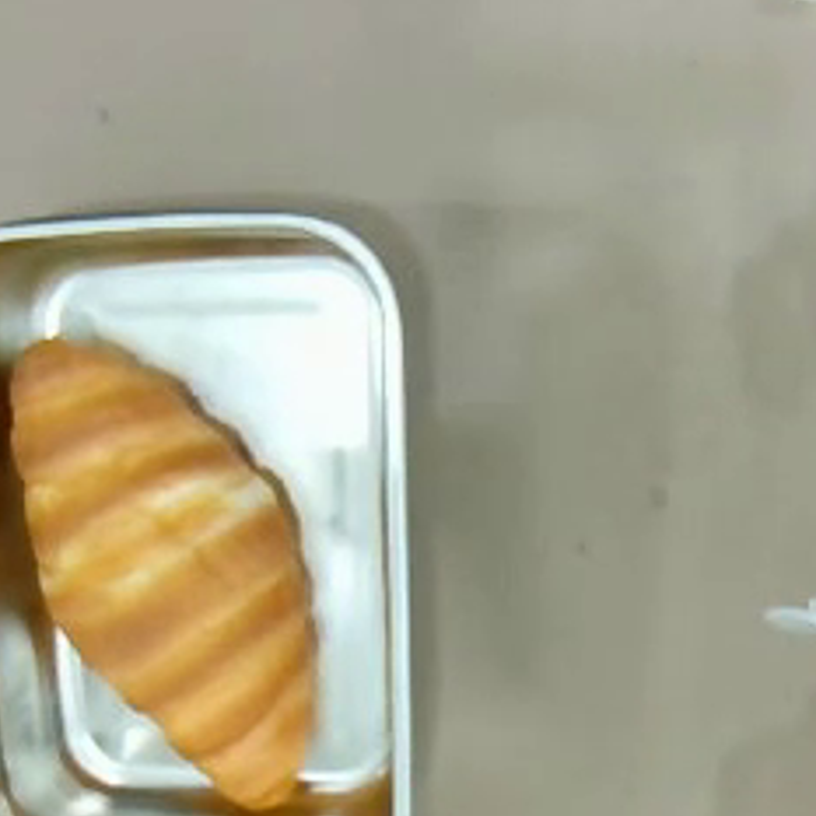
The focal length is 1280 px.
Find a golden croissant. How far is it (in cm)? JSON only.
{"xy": [166, 544], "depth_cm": 32.7}
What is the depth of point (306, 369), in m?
0.36
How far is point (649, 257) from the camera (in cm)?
34.6
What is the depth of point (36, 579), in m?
0.36
